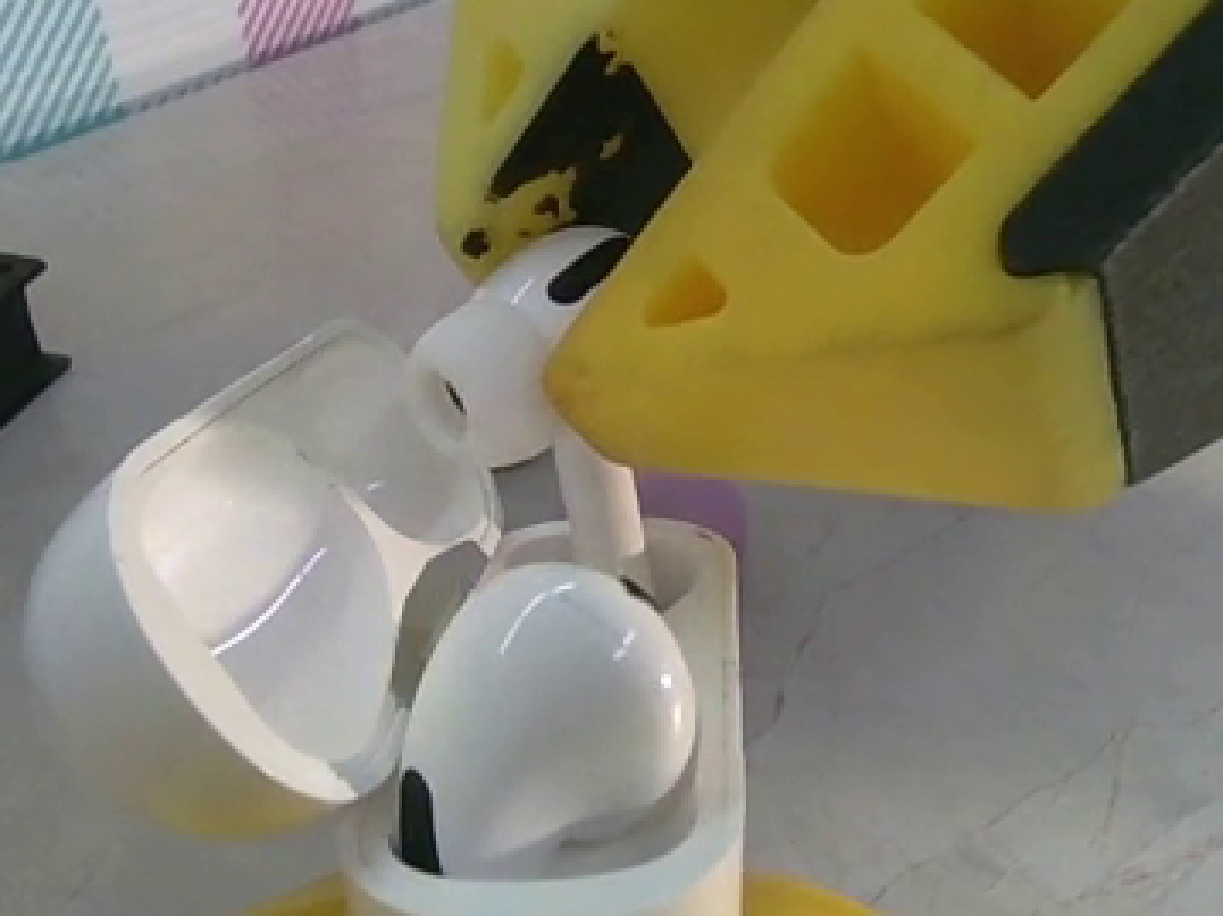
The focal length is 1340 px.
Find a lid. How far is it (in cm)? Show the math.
Position in the image: (219, 590)
Opposite edges: (153, 436), (386, 771)
Size in pixels = sqrt((386 - 153)^2 + (771 - 436)^2) = 408 px
Physical size: about 2.1 cm
Depth = focal length * physical size / size in pixels = 1340 * 2.1 / 408 = 6.9 cm
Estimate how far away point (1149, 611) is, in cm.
37.4
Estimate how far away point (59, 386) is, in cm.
47.4
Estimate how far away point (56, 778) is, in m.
0.330
